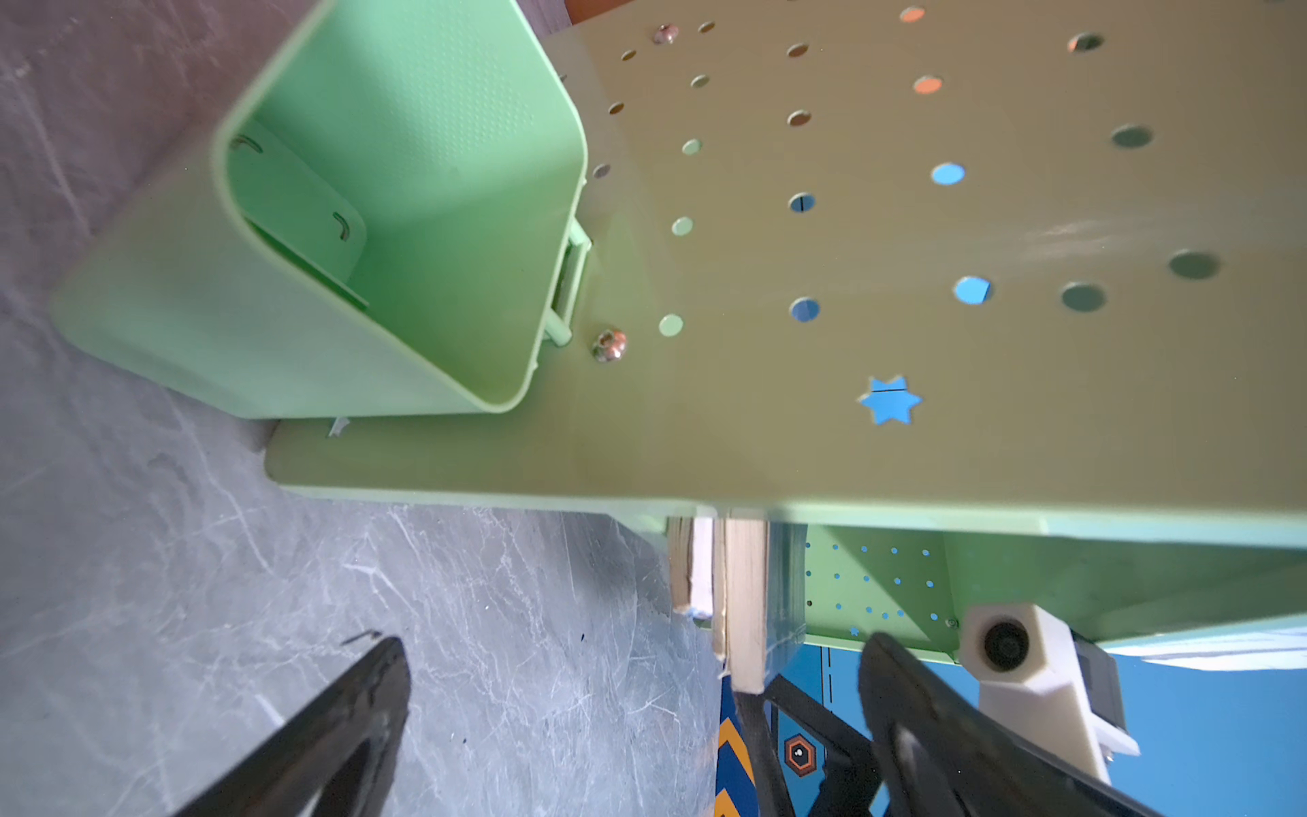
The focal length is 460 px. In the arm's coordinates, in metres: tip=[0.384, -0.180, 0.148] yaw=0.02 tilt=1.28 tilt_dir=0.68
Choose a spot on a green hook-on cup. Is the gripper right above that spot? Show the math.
Green hook-on cup: pixel (397, 212)
Where the gripper would land: (240, 601)
Error right in the image ≈ 0.016 m
Error up in the image ≈ 0.124 m
Image right, in the arm's axes = (cos(yaw), sin(yaw)) = (cos(0.02), sin(0.02)) = (1.000, 0.020)
Image up, in the arm's axes = (-sin(yaw), cos(yaw)) = (-0.020, 1.000)
Move = error right * image right + error up * image up = 0.016 * (1.000, 0.020) + 0.124 * (-0.020, 1.000) = (0.014, 0.124) m
Target = tip + move = (0.384, -0.180) + (0.014, 0.124) = (0.398, -0.056) m
Distance to move = sqrt(0.014^2 + 0.124^2) = 0.125 m
Lined up (within 0.02 m)? 0.125 >= 0.02, so no
